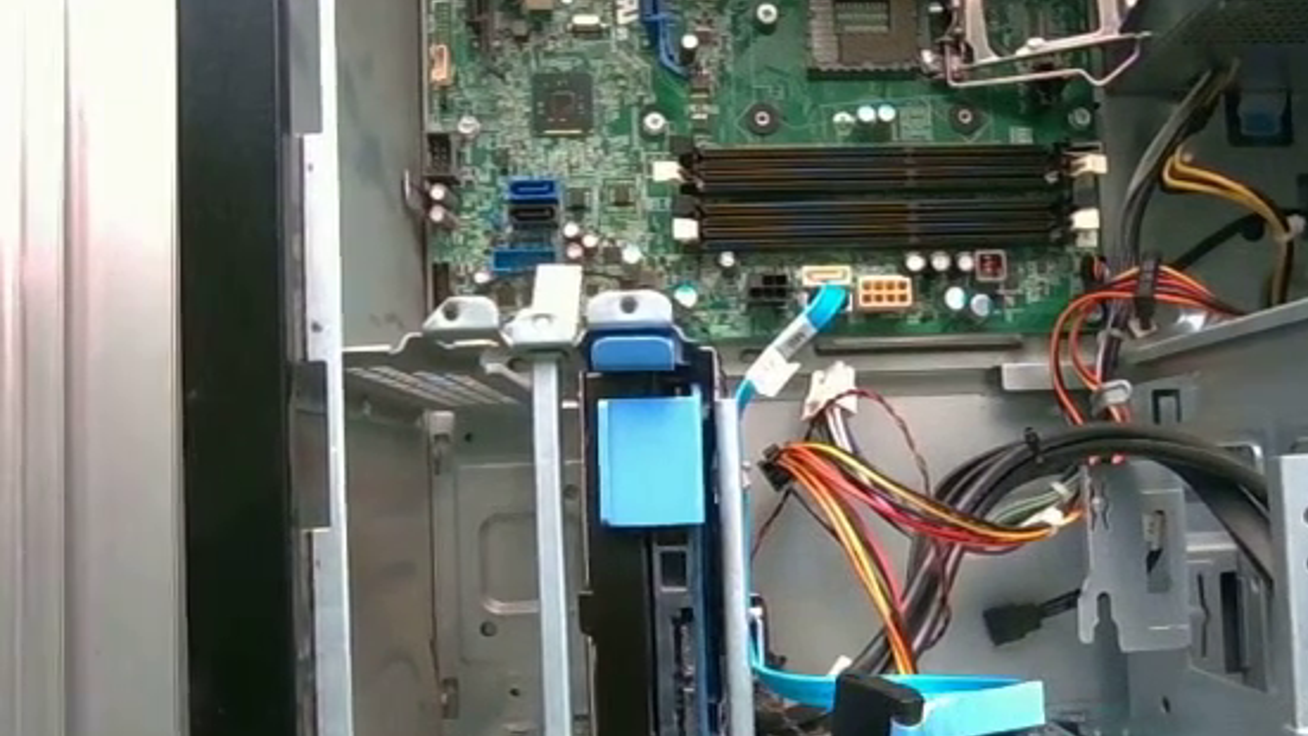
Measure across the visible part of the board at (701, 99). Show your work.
Actual size ≈ 24.5 cm
Edges: (428, 99), (1093, 99)
Size in pixels = 1093 - 428 = 665 px
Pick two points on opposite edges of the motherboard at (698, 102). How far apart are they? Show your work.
Actual size ≈ 24.6 cm
Edges: (428, 102), (1095, 102)
Size in pixels = 1095 - 428 = 667 px
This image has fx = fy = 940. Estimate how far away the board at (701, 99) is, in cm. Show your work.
Distance from the camera = focal length · actual size / size in pixels = 940 · 24.5 / 665 = 34.6 cm
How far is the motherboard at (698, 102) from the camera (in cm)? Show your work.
Distance from the camera = focal length · actual size / size in pixels = 940 · 24.6 / 667 = 34.7 cm
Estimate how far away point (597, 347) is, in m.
0.19
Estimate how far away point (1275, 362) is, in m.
0.25
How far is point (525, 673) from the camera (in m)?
0.34
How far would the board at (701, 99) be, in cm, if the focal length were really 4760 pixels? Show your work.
Distance from the camera = focal length · actual size / size in pixels = 4760 · 24.5 / 665 = 175.4 cm
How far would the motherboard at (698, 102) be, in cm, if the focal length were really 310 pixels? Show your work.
Distance from the camera = focal length · actual size / size in pixels = 310 · 24.6 / 667 = 11.4 cm
